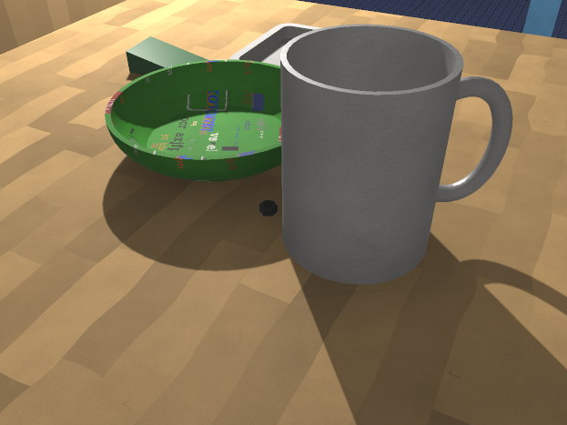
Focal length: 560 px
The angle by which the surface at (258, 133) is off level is 0 deg.
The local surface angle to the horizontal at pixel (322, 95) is 90 deg.
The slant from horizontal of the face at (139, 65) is 90 deg.
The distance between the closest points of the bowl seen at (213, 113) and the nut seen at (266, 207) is 2 cm.
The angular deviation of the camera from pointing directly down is 52 deg.
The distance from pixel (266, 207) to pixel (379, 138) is 12 cm.
